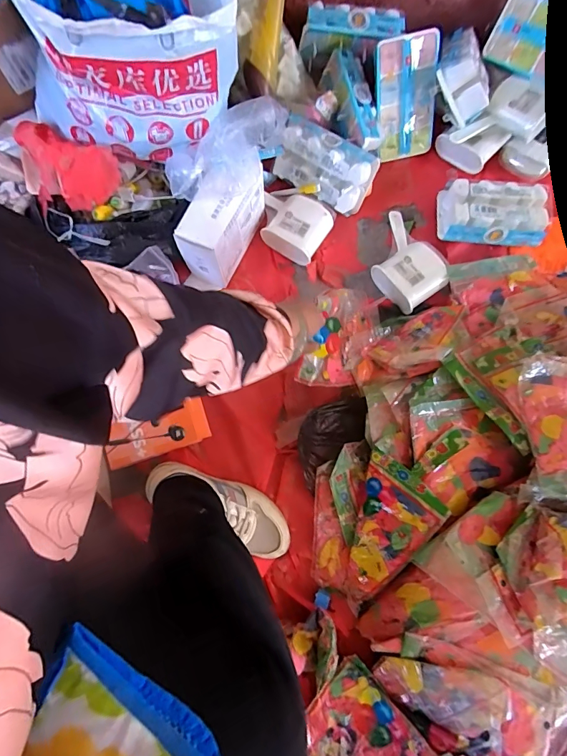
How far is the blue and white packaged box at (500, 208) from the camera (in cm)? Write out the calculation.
Edge pixels: (436, 209), (549, 217)
Physical span ~ 20.6 cm
Span in pixels = sqrt((549 - 436)**2 + (217 - 209)**2) = 113 px
Focal length ~ 400 px
Distance from the camera = focal length * physical span / span in pixels = 400 * 20.6 / 113 = 72.9 cm
